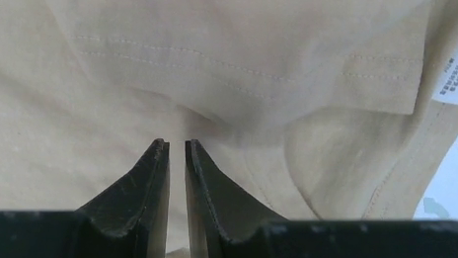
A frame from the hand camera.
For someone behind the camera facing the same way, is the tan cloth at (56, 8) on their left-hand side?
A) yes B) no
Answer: A
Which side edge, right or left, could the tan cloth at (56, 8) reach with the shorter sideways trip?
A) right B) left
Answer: B
